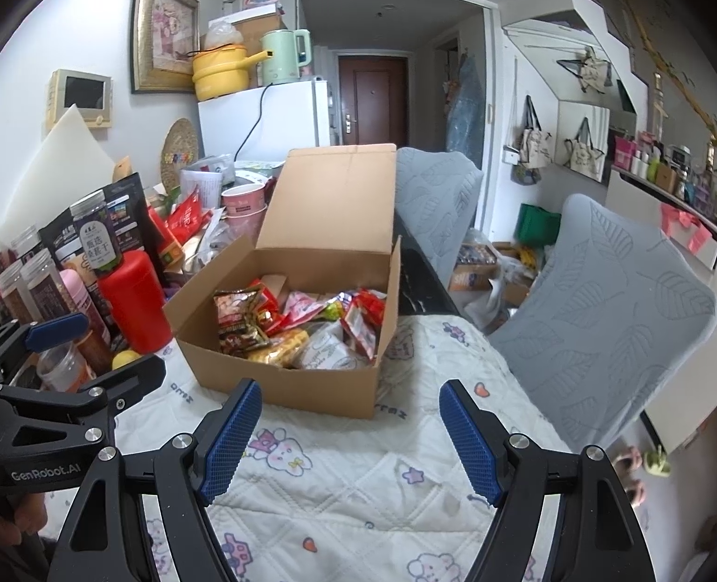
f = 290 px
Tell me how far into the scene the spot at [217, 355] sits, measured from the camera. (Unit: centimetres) 26.3 cm
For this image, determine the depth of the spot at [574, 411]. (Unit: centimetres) 40.9 cm
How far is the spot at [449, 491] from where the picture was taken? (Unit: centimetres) 21.5 cm
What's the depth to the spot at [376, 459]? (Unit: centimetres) 25.2 cm
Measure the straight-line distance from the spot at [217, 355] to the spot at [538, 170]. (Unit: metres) 2.220 m
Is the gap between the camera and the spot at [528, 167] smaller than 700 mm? no
